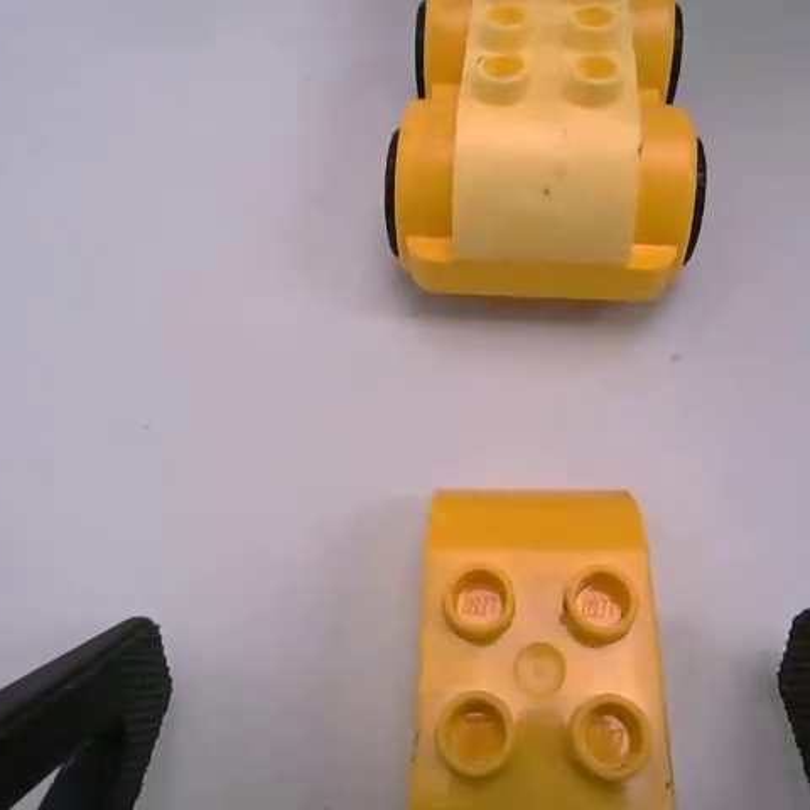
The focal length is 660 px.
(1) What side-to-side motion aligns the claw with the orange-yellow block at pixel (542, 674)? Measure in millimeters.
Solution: right: 8
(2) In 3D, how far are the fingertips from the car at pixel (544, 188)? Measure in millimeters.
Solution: 76
